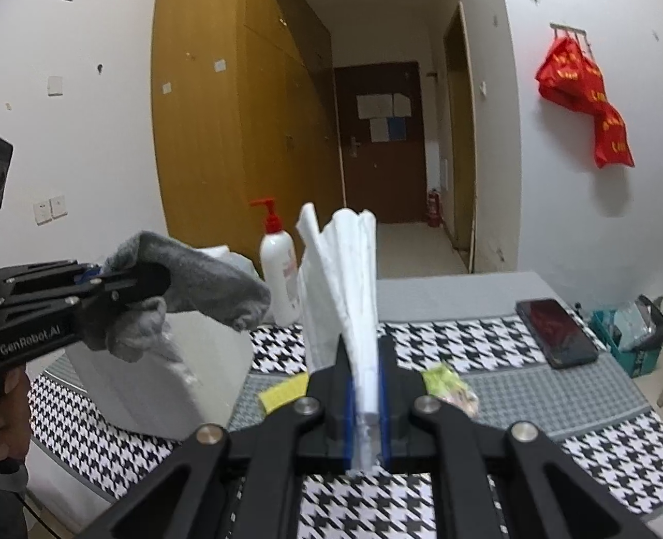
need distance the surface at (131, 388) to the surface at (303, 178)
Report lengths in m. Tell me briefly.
About 2.289 m, straight-line.
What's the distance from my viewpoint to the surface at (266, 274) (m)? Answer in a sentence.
The surface at (266, 274) sits about 0.470 m away.
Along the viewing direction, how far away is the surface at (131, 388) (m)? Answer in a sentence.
I'd estimate 0.257 m.
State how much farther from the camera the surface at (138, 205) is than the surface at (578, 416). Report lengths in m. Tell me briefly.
Just about 1.214 m.
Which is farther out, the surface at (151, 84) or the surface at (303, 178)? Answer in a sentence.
It would be the surface at (303, 178).
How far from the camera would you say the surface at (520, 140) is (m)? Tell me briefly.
Estimated at 1.079 m.
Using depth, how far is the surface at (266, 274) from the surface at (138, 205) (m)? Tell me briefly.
Somewhere around 1.395 m.
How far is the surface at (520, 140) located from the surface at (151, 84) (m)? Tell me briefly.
1.940 m
